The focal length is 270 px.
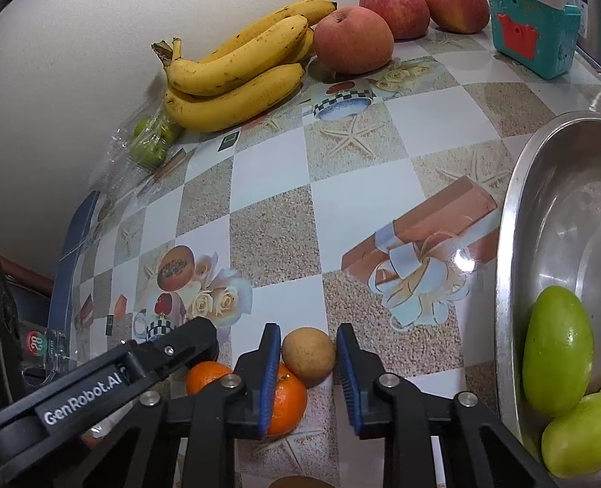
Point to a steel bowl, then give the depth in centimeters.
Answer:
(509, 225), 8.2 centimeters

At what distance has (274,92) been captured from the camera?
0.705ft

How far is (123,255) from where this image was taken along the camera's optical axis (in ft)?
0.86

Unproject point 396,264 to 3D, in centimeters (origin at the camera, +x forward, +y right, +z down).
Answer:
(13.0, 4.9, 1.0)

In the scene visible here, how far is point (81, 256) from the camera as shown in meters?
0.35

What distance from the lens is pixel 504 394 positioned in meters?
0.06

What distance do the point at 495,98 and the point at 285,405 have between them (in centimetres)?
23.9

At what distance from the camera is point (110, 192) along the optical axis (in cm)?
39.4

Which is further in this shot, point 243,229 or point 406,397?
point 243,229

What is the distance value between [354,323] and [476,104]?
174 mm

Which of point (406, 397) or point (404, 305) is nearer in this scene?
point (406, 397)

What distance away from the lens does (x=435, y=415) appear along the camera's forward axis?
6.1 centimetres

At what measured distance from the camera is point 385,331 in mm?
120

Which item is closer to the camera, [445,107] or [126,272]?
[445,107]

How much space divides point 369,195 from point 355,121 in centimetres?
6.8

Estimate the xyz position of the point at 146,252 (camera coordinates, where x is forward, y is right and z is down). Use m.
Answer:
(0.239, -0.158, 0.006)

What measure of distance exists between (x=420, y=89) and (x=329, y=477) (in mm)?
265

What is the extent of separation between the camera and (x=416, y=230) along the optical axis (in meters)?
0.13

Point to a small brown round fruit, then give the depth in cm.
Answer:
(309,357), 11.0 cm
